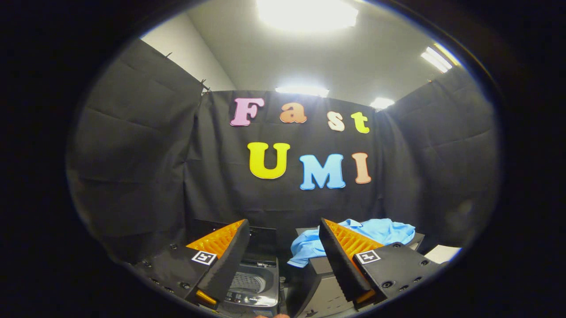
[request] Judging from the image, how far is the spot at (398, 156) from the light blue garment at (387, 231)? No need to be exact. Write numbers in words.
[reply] Ninety-nine centimetres
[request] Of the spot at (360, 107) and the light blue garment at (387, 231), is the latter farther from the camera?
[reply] No
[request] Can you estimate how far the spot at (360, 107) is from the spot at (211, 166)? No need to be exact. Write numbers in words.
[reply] One hundred sixty-three centimetres
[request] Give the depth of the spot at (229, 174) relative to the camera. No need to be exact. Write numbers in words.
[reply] One hundred centimetres
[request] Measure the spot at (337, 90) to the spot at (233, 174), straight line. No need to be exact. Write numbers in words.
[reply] Two hundred eighty-eight centimetres
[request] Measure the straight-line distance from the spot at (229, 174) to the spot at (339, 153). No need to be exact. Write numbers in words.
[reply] Ninety centimetres
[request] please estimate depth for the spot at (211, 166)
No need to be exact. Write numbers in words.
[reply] Ninety-five centimetres
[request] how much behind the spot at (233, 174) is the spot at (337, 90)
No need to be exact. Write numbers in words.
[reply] One hundred fifty-eight centimetres
